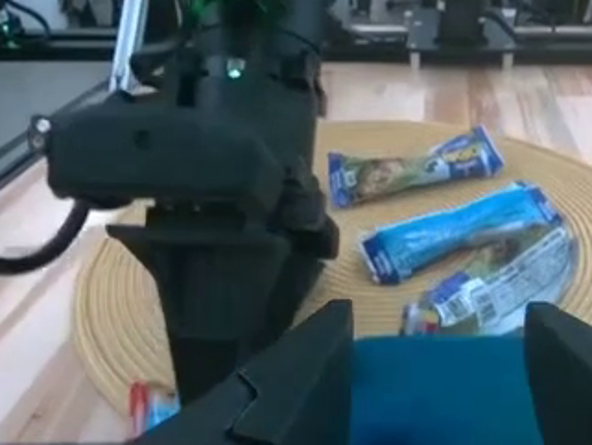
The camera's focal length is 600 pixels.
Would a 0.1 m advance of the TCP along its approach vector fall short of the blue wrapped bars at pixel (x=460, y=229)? Yes
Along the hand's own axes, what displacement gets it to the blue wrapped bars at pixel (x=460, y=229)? It's 0.034 m to the right, 0.077 m down and 0.239 m forward.
